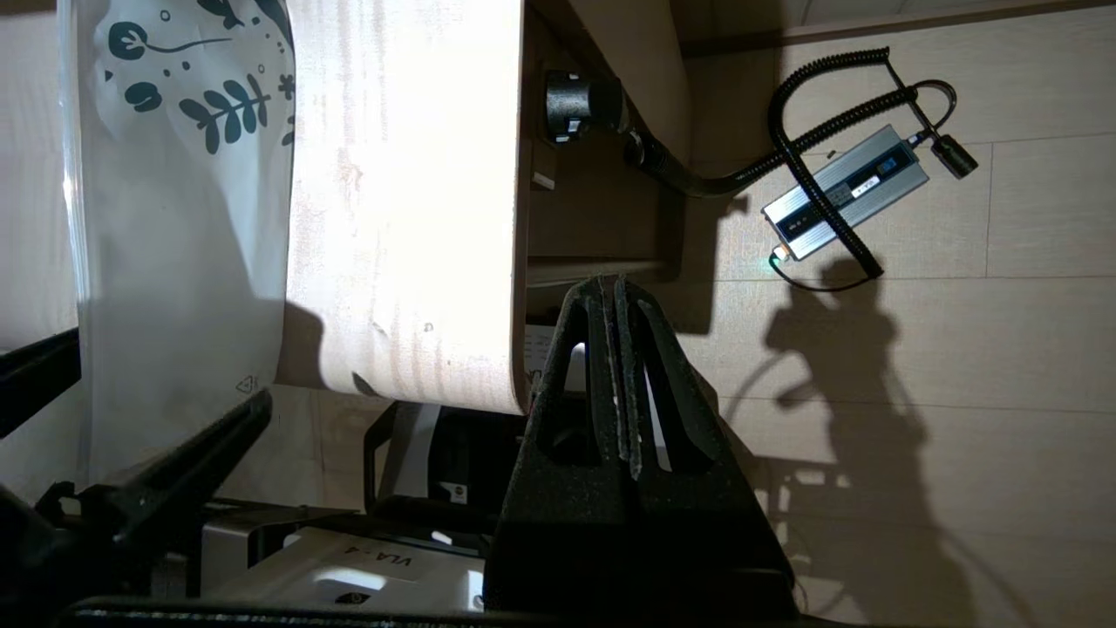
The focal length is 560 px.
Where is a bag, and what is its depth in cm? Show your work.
Location: (174, 218)
Edge pixels: (70, 241), (287, 233)
Size in pixels = √((287 − 70)² + (241 − 233)²) = 217 px
Physical size ≈ 9.1 cm
Distance = focal length × physical size / size in pixels = 560 × 9.1 / 217 = 23.5 cm
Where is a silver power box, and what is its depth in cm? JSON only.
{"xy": [846, 192], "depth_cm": 85.1}
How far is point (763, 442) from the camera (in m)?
0.958
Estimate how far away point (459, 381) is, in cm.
27.2
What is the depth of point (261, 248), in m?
0.274
